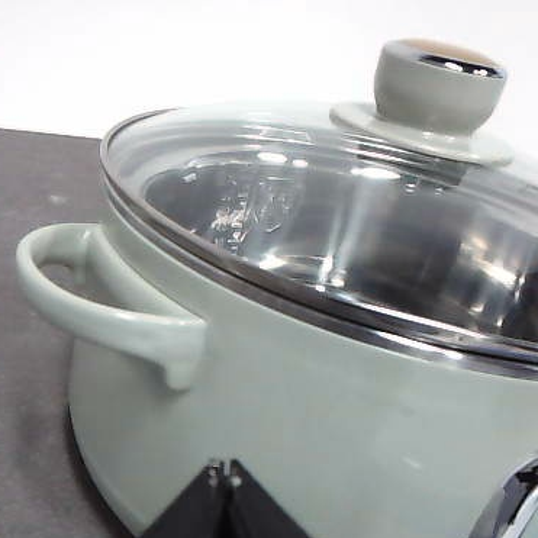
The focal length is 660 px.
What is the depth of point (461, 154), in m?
0.245
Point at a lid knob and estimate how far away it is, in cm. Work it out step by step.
Pixel: (440, 87)
Endpoints: (375, 73), (497, 101)
Apparent size = √((497 − 375)² + (101 − 73)²) = 125 px
Real size ≈ 4.4 cm
Distance = focal length × real size / apparent size = 660 × 4.4 / 125 = 23.2 cm
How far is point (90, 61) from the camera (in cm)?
70.0
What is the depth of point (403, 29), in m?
0.772
